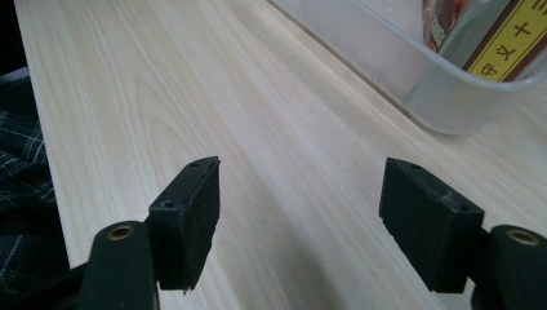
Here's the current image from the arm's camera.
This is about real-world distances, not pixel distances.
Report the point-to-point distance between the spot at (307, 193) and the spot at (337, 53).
roughly 10.5 centimeters
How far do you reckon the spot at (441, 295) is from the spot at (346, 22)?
roughly 14.0 centimeters
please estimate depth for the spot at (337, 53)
roughly 19.5 centimeters
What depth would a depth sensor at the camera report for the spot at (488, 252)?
roughly 6.4 centimeters
